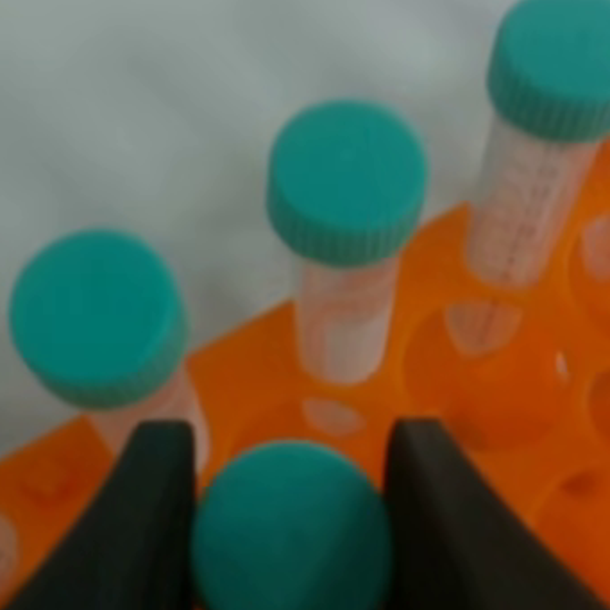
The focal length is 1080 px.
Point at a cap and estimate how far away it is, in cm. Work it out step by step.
Location: (290, 551)
Edges: (192, 549), (390, 549)
Apparent span = 390 - 192 = 198 px
Physical span ~ 1.9 cm
Depth = focal length * physical span / apparent span = 1080 * 1.9 / 198 = 10.4 cm
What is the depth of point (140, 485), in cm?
9.9
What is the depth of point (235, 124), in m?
0.305
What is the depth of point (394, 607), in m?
0.106
